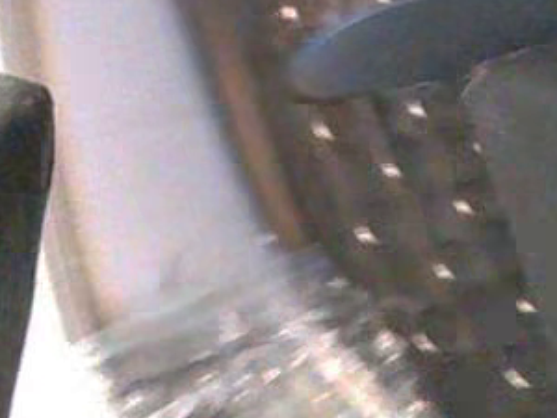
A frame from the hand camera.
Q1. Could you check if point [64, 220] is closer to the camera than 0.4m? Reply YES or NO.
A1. YES

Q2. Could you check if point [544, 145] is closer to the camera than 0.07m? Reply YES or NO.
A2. NO

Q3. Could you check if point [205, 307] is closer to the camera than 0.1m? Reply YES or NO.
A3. NO

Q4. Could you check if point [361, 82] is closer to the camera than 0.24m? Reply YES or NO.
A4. NO

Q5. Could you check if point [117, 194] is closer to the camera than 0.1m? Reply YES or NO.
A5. NO

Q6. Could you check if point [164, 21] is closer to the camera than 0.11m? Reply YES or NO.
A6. NO

